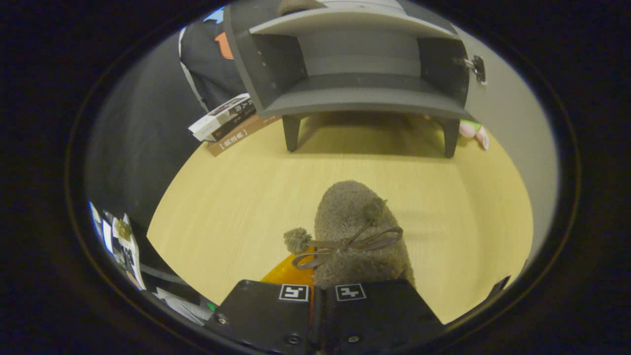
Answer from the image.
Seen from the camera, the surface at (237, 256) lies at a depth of 0.200 m.
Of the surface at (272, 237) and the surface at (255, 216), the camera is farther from the surface at (255, 216).
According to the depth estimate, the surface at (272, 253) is 0.199 m from the camera.
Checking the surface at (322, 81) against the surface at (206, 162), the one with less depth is the surface at (322, 81).
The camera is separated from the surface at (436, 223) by 0.186 m.
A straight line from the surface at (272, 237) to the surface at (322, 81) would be 0.394 m long.
